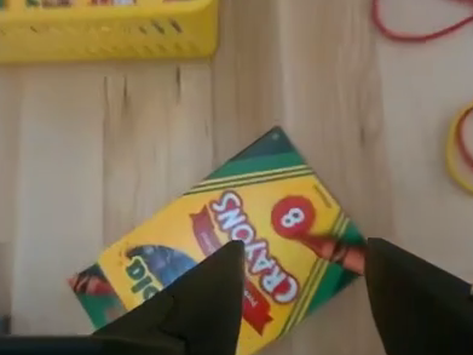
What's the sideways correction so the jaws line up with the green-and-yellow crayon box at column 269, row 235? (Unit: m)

0.012 metres to the left

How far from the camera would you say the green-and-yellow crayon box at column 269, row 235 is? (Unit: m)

0.161 metres

